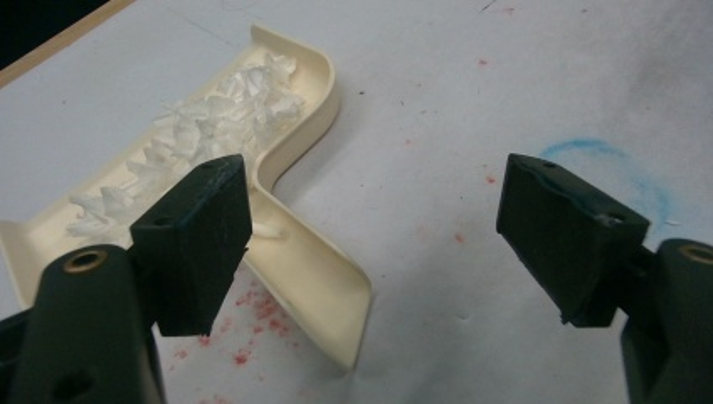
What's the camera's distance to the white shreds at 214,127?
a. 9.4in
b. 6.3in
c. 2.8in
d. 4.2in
b
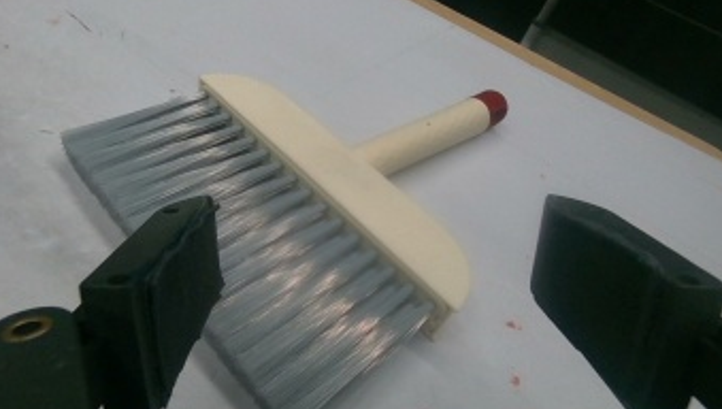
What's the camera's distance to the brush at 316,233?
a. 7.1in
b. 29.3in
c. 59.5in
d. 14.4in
a
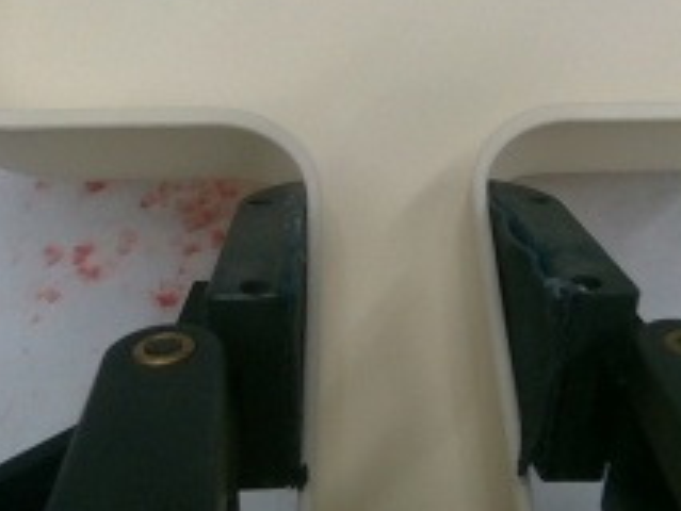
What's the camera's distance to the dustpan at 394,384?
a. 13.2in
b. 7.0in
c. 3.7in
c
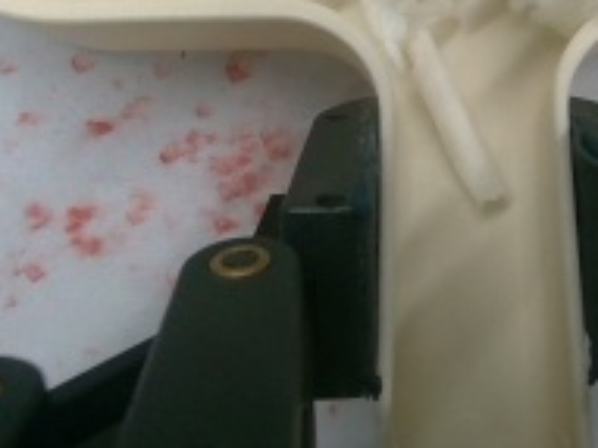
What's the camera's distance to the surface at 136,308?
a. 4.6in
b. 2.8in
a
